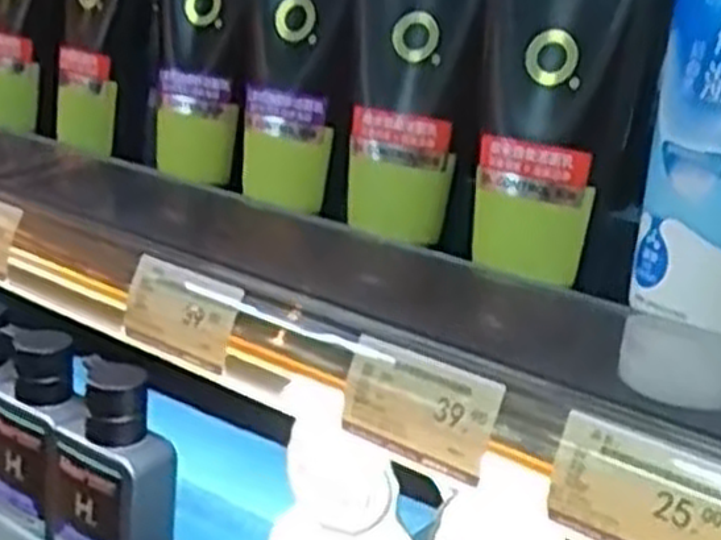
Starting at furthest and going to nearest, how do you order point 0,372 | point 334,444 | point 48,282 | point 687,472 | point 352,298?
point 0,372 → point 48,282 → point 334,444 → point 352,298 → point 687,472

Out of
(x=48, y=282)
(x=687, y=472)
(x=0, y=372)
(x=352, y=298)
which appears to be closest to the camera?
(x=687, y=472)

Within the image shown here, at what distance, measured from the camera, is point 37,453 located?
56.1 centimetres

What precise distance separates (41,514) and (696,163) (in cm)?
41.7

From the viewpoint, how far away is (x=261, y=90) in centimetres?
42.8

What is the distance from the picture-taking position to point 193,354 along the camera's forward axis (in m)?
0.434

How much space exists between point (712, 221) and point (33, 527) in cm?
42.2

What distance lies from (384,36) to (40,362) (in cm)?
30.4

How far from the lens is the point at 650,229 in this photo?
331 millimetres

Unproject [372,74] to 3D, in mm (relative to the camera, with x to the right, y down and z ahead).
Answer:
(5, -78, 394)

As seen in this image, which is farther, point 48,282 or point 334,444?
point 48,282

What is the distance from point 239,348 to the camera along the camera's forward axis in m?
0.431

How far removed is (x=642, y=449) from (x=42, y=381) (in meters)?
0.370

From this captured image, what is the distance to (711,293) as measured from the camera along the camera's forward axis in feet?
1.072

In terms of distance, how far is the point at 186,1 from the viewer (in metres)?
0.451

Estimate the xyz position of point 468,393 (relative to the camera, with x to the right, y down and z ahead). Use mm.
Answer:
(39, 44, 355)

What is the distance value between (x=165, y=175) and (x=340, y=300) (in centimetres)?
11.6

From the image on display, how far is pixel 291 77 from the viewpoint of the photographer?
43.0cm

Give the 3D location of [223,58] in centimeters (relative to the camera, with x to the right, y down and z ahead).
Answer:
(-6.5, -10.1, 47.1)

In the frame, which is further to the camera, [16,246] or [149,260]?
[16,246]

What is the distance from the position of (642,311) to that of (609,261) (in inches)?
1.32

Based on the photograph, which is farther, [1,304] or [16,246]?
[1,304]

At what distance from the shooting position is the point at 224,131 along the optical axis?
456 mm
